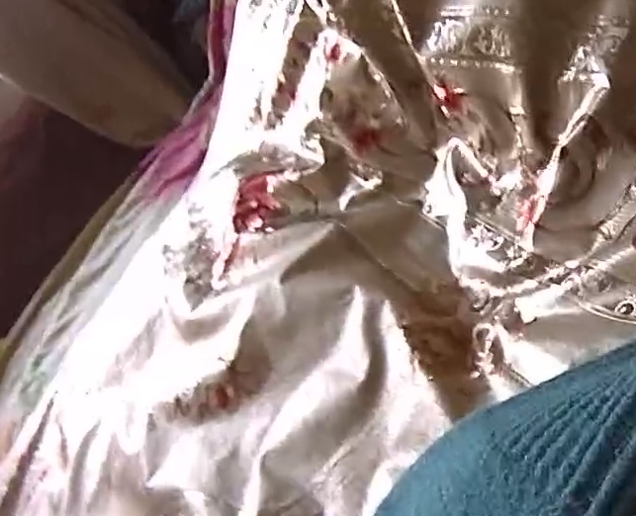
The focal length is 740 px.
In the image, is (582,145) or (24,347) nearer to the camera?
(582,145)

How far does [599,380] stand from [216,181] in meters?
0.575

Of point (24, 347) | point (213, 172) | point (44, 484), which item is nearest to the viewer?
point (44, 484)

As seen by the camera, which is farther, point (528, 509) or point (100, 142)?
point (100, 142)

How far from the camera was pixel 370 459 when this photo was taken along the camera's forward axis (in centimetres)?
32.8

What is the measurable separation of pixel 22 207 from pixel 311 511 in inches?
69.84

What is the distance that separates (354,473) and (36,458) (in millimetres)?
518

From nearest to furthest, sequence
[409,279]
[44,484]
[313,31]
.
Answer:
[409,279]
[313,31]
[44,484]

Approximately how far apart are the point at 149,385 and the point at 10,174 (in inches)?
61.06

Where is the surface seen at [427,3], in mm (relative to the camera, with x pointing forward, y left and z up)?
(392, -55, 142)

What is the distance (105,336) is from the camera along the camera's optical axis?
0.739 meters

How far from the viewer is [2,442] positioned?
88.9 centimetres

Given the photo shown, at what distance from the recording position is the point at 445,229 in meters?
0.396

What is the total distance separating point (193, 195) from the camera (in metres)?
0.759

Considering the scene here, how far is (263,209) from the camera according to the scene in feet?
1.854

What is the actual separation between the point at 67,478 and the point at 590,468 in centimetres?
54.4

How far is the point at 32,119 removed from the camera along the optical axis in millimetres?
1886

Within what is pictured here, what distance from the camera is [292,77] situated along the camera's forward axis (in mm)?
578

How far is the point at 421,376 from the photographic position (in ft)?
1.093

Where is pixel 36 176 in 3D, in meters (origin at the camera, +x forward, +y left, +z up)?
(1.893, 0.770, 0.233)

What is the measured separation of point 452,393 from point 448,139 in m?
0.173

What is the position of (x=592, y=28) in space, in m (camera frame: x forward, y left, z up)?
(0.310, -0.119, 0.108)

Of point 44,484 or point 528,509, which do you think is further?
point 44,484
